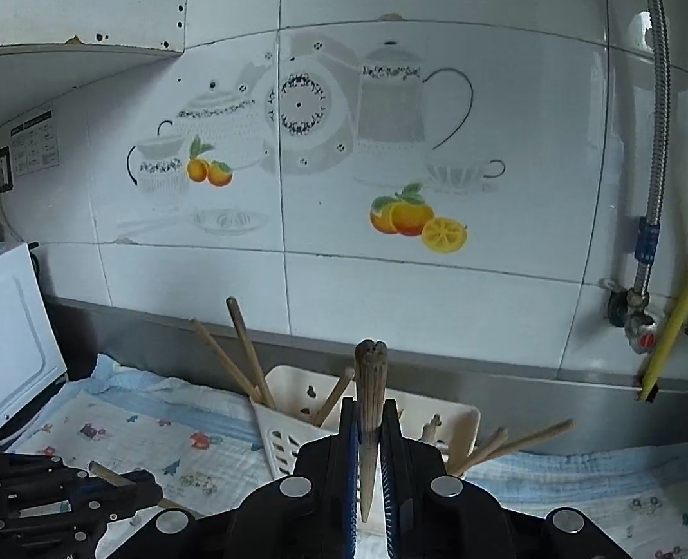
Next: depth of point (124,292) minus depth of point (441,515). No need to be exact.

48 centimetres.

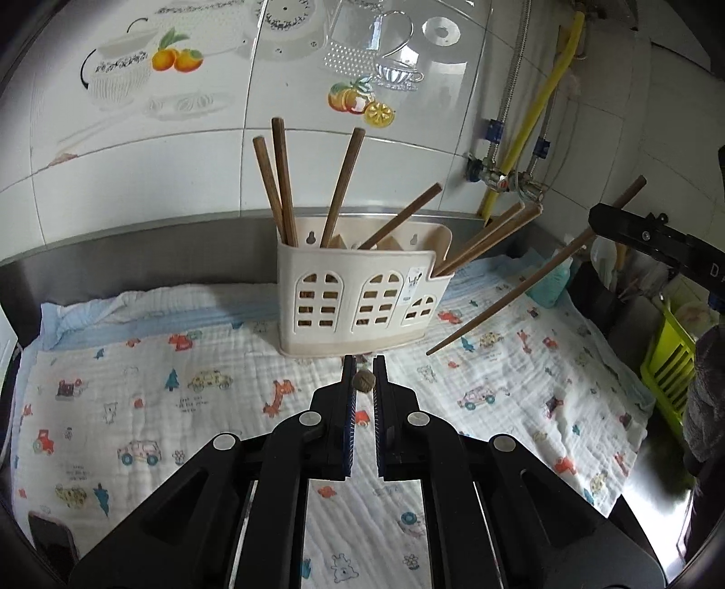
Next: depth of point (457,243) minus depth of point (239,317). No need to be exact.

18 centimetres.

